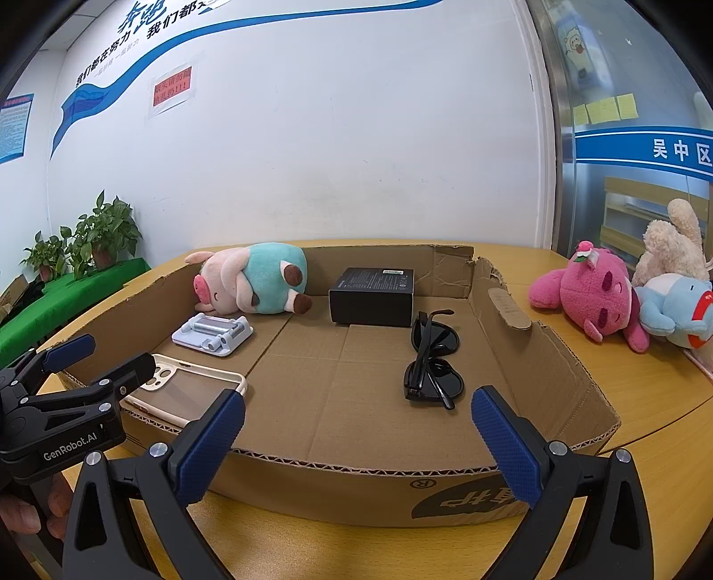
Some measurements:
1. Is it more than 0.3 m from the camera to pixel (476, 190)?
Yes.
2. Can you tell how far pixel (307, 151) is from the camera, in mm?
Pixel (307, 151) sits about 748 mm away.
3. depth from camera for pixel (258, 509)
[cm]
That's 13.2 cm.
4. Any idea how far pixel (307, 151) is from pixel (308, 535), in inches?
I'd say 35.3 in.
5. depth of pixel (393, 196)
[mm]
Looks like 785 mm.
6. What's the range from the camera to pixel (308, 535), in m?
Around 0.119 m.
